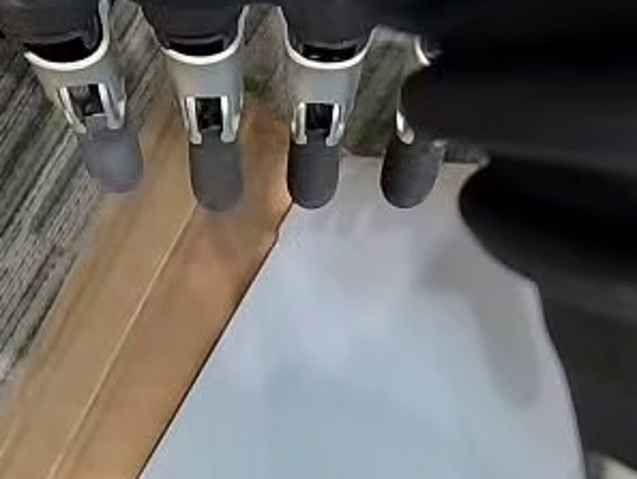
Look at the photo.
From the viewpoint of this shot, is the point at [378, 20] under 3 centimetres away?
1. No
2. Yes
1
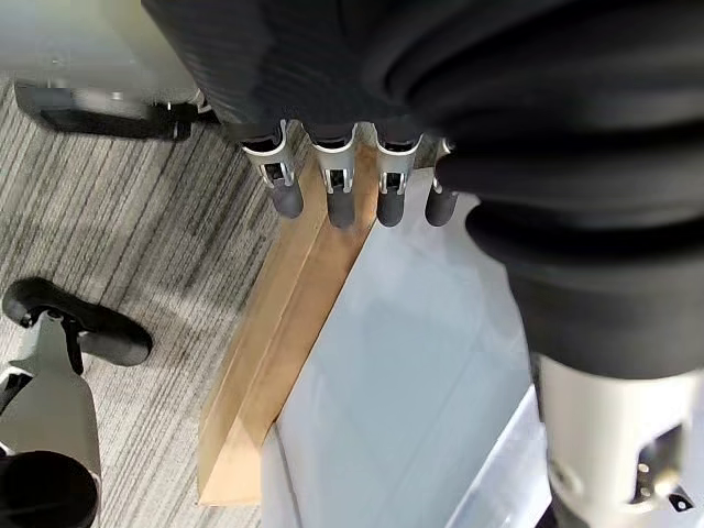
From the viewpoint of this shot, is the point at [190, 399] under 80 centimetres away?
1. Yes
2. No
1
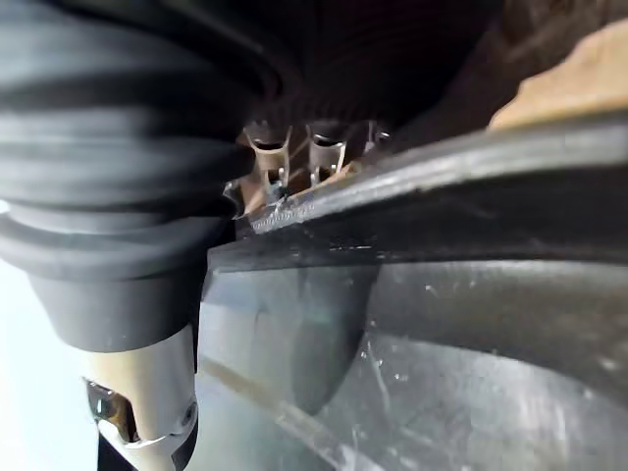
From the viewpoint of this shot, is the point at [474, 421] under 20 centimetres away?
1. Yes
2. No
1
